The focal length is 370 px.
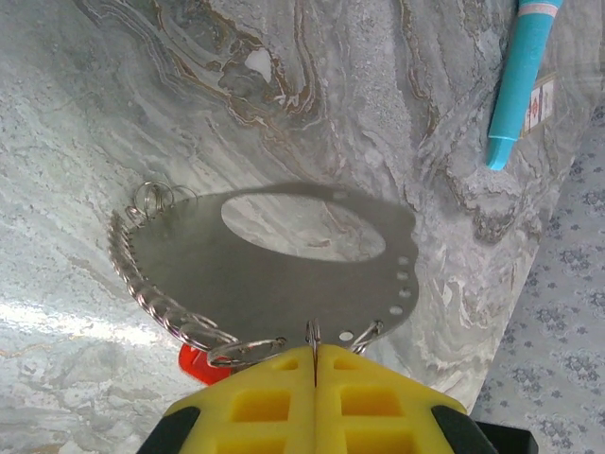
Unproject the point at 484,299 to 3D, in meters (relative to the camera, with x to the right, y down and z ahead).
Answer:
(0.258, 0.104, 0.537)

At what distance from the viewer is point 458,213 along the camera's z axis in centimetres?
44.1

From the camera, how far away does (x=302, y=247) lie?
1.008 feet

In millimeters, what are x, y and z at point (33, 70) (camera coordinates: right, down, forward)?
(-133, -76, 178)

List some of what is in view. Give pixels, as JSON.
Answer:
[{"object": "keyring", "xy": [284, 274]}]

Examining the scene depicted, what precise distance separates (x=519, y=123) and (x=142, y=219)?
40.9 centimetres

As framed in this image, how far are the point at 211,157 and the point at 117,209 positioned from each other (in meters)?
0.065

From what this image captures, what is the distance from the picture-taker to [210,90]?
0.232 meters

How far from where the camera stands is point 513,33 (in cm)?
41.2

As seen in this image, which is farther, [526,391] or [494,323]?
[526,391]

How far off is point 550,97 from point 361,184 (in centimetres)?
33.4

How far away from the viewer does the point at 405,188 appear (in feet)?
1.212

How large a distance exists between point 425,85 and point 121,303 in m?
0.318

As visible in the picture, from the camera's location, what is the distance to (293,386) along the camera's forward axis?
71mm

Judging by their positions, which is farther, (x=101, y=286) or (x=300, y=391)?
(x=101, y=286)

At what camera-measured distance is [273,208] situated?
281 millimetres

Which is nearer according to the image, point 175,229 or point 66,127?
point 66,127

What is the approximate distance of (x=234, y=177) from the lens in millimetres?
255
